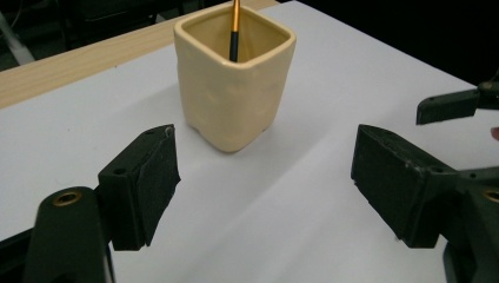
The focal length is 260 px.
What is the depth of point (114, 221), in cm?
7.2
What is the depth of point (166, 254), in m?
0.199
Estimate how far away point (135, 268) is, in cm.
19.0
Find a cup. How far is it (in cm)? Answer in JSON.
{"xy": [231, 91], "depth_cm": 19.5}
